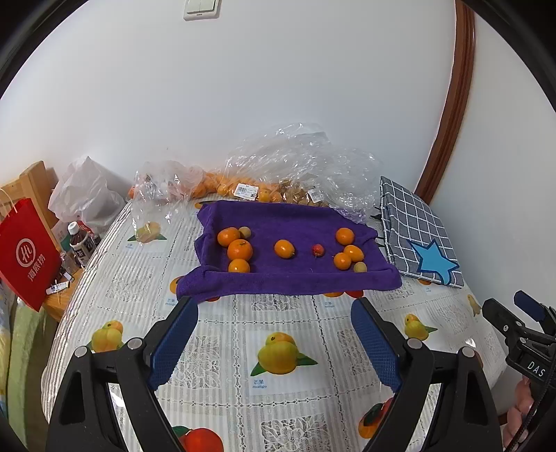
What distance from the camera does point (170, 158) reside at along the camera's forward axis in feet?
1.766

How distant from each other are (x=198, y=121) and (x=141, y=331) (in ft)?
1.684

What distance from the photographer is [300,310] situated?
1.027ft

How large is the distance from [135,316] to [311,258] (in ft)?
1.053

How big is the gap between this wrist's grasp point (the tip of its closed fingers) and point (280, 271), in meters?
0.232

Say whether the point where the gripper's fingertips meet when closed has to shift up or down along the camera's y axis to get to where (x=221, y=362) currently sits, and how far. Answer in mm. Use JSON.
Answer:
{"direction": "down", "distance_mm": 117}

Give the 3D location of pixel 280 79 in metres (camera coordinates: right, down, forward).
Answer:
(0.016, -0.415, 0.435)

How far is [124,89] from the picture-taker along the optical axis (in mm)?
372

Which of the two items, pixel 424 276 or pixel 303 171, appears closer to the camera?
pixel 424 276

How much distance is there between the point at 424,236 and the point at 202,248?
21.30 inches

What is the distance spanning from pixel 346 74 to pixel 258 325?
62.9 centimetres

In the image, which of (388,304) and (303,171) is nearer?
(388,304)

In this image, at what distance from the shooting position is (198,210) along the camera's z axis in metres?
0.471

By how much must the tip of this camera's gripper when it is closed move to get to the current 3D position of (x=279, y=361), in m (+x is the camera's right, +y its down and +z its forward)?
(0.007, 0.119, 0.111)

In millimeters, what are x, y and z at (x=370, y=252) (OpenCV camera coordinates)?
(198, 24, 408)

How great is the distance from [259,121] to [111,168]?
19.70 inches

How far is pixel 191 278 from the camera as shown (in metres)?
0.286

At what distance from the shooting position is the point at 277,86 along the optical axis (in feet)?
1.469

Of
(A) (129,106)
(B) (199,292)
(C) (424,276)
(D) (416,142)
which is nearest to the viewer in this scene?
(B) (199,292)

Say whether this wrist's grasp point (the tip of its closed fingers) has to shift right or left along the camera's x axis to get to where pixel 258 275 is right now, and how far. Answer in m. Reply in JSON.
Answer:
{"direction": "left", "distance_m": 0.023}

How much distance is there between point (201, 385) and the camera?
0.664 ft

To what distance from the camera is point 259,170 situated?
54.0cm

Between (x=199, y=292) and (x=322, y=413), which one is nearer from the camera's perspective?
(x=322, y=413)

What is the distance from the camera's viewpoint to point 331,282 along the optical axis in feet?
1.089

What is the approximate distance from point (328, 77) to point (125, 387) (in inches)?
25.66

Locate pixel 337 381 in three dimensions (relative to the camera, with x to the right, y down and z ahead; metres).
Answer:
(0.081, 0.183, 0.225)

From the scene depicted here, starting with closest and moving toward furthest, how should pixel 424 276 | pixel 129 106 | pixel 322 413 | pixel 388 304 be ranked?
pixel 322 413, pixel 388 304, pixel 424 276, pixel 129 106
